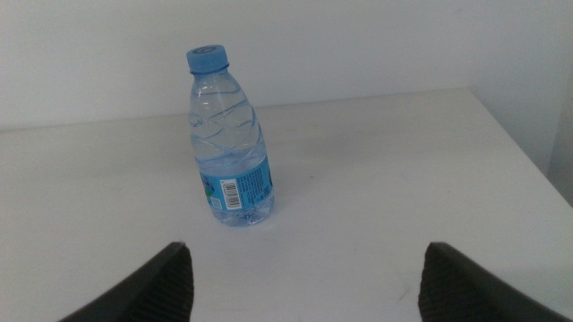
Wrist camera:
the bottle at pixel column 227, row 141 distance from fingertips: 23 cm
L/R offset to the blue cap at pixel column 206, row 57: 7 cm to the left
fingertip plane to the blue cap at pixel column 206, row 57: 22 cm
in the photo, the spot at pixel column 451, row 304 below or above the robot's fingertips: below
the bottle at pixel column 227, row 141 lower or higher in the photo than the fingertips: higher
